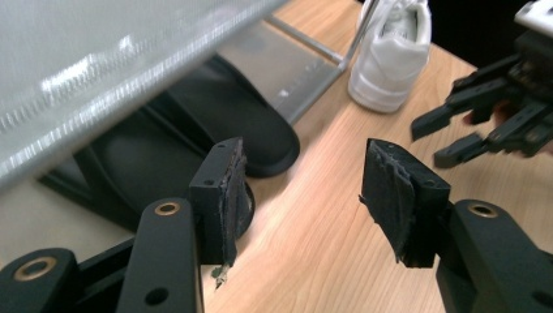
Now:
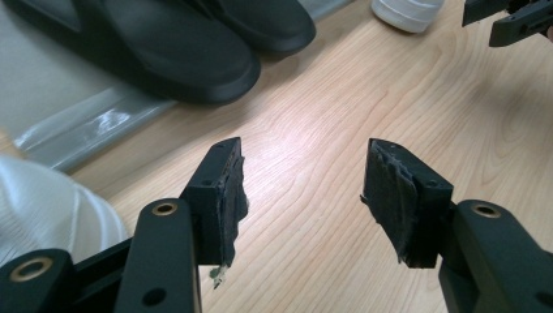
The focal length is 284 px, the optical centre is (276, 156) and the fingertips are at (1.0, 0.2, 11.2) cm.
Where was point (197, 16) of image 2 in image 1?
[191, 156]
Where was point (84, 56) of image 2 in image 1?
[97, 213]
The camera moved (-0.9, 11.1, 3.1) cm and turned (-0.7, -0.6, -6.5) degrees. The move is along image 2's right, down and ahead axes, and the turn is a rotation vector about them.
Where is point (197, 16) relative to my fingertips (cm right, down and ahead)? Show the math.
In image 1: (191, 156)
Lens distortion: small
With the camera's turn undone = (191, 156) rotated by (0.7, 0.6, 6.5) degrees = (195, 143)
Disparity in y = 143 - 16 = 127 px
Pixels from centre = 143 - 156 = -13 px
Depth = (focal length · move down - pixels from centre · move ahead) / disparity = (284 · 11.1 - (-13) · 3.1) / 127 = (3152.4 - (-40.3)) / 127 = 3192.7 / 127 = 25.1 cm
Right of the camera = (x - centre x) · depth / focal length = (197 - 276) · 25.1 / 284 = -7.0 cm
Down from the camera = (y - centre y) · depth / focal length = (16 - 156) · 25.1 / 284 = -12.4 cm
From the fingertips = (right, down, depth) - fingertips = (-7.0, -12.4, 25.1) - (1.0, 0.2, 11.2) = (-8.0, -12.6, 13.9) cm
Is that point where the fingertips would close? no
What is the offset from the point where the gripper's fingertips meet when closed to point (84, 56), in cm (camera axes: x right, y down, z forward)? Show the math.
In image 1: (97, 213)
Lens distortion: small
With the camera's turn undone = (97, 213) rotated by (0.7, 0.6, 6.5) degrees = (96, 189)
Disparity in y = 189 - 56 = 133 px
Pixels from centre = 189 - 156 = 33 px
Depth = (focal length · move down - pixels from centre · move ahead) / disparity = (284 · 11.1 - 33 · 3.1) / 133 = (3152.4 - 102.3) / 133 = 3050.1 / 133 = 22.9 cm
Right of the camera ≈ -15.7 cm
Down from the camera ≈ -8.2 cm
From the fingertips = (right, down, depth) - fingertips = (-15.7, -8.2, 22.9) - (1.0, 0.2, 11.2) = (-16.7, -8.4, 11.7) cm
Is that point where the fingertips would close? no
